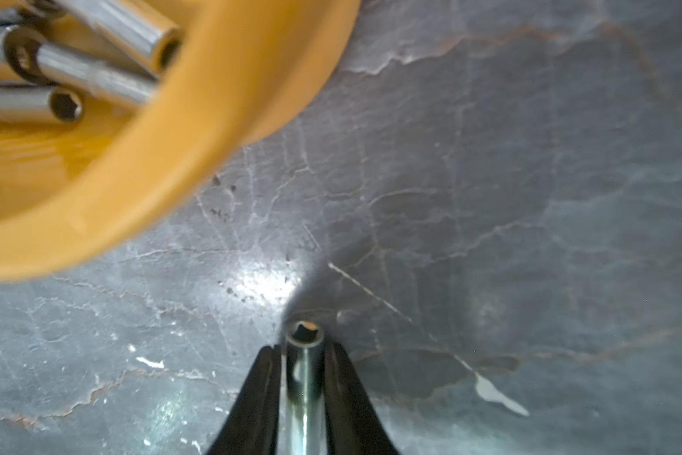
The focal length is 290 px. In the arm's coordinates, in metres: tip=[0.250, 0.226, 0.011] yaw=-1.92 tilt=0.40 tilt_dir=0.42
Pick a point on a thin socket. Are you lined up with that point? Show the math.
Thin socket: pixel (99, 2)
Where the gripper would land: (303, 359)
Gap right in the image ≈ -0.051 m
Gap up in the image ≈ 0.099 m
Image right, in the arm's axes = (cos(yaw), sin(yaw)) = (cos(-1.92), sin(-1.92)) = (-0.342, -0.940)
Image up, in the arm's axes = (-sin(yaw), cos(yaw)) = (0.940, -0.342)
Move = gap right · image right + gap up · image up = -0.051 · (-0.342, -0.940) + 0.099 · (0.940, -0.342) = (0.111, 0.014) m
New position = tip + move = (0.250, 0.226) + (0.111, 0.014) = (0.361, 0.240) m
Length of the move = √(0.111² + 0.014²) = 0.112 m
Lined up (within 0.02 m)? 0.112 ≥ 0.02, so no
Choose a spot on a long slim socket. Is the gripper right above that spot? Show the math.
Long slim socket: pixel (71, 67)
Where the gripper would land: (303, 359)
Gap right in the image ≈ -0.068 m
Gap up in the image ≈ 0.086 m
Image right, in the arm's axes = (cos(yaw), sin(yaw)) = (cos(-1.92), sin(-1.92)) = (-0.342, -0.940)
Image up, in the arm's axes = (-sin(yaw), cos(yaw)) = (0.940, -0.342)
Move = gap right · image right + gap up · image up = -0.068 · (-0.342, -0.940) + 0.086 · (0.940, -0.342) = (0.104, 0.035) m
New position = tip + move = (0.250, 0.226) + (0.104, 0.035) = (0.354, 0.261) m
Length of the move = √(0.104² + 0.035²) = 0.110 m
Lined up (within 0.02 m)? 0.110 ≥ 0.02, so no
